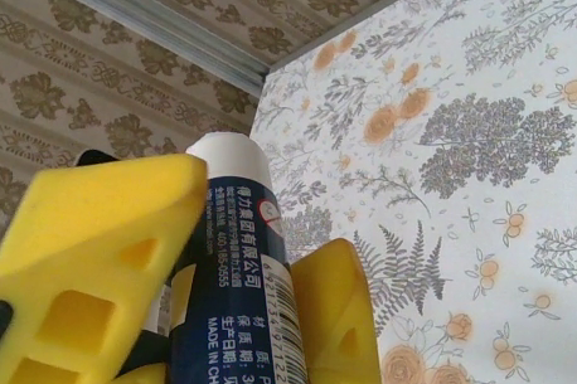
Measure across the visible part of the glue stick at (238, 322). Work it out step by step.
Real size: about 2.3 cm
Edges: (171, 322), (297, 322)
Apparent size = 297 - 171 = 126 px
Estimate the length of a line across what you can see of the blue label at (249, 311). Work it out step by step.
Real size: about 2.3 cm
Edges: (171, 316), (295, 309)
Apparent size = sqrt((295 - 171)^2 + (316 - 309)^2) = 124 px
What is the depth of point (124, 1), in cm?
71.7
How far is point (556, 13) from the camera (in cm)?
35.7
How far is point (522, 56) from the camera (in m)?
0.37
